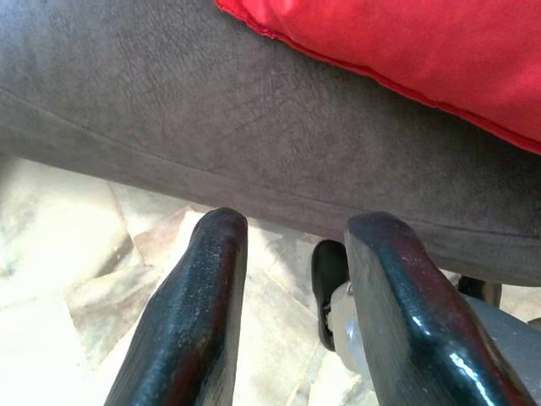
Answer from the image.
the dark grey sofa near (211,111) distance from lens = 19.9 centimetres
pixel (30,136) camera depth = 23.8 centimetres
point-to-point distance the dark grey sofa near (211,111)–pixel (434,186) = 13.5 centimetres
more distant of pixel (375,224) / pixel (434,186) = pixel (434,186)
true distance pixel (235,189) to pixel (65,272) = 57.7 centimetres
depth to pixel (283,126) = 19.5 centimetres
